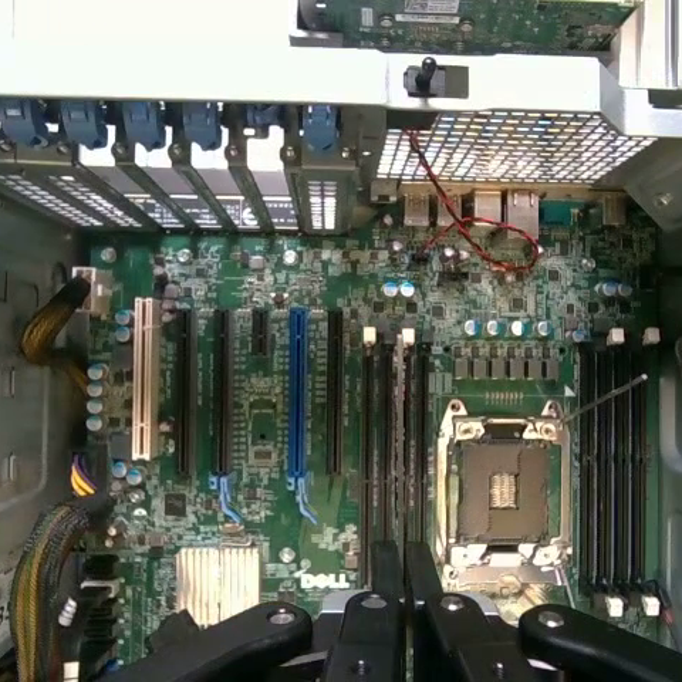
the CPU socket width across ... 7.8 cm
